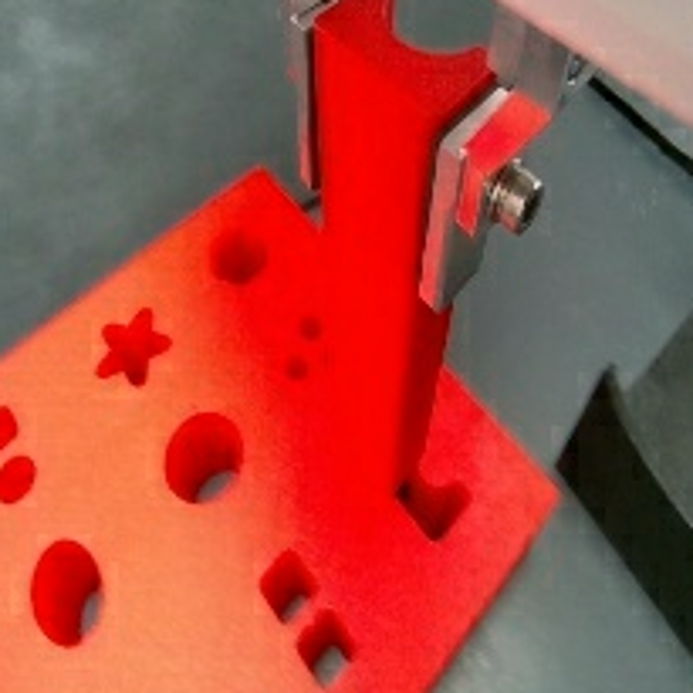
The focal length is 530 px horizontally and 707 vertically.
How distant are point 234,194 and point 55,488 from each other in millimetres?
160

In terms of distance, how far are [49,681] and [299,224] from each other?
0.680 ft

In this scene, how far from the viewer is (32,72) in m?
0.311

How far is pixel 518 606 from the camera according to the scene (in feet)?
0.884

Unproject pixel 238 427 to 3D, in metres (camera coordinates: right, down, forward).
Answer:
(-0.053, 0.029, 0.259)

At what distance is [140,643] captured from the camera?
8.53 inches

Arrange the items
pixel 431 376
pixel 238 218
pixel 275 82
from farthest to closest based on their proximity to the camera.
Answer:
1. pixel 275 82
2. pixel 238 218
3. pixel 431 376

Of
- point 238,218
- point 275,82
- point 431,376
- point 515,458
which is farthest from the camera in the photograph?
point 275,82

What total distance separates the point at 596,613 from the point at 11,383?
0.310 metres

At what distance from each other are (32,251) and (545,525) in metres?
0.324

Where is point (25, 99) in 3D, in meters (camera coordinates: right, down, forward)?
(-0.192, -0.111, 0.311)

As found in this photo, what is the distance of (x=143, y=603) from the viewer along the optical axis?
223 mm

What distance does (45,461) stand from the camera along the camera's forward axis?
0.829ft

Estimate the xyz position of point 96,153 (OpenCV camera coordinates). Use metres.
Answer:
(-0.157, -0.091, 0.328)

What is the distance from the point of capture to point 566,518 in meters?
0.289

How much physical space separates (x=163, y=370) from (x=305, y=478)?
0.088 metres

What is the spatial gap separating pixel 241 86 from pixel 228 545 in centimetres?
23.5

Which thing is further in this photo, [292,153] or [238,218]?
[292,153]

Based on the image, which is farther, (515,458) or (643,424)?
(643,424)

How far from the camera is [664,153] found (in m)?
0.416

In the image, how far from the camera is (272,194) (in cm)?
32.9

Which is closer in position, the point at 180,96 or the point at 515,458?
the point at 515,458

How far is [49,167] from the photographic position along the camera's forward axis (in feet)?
1.049
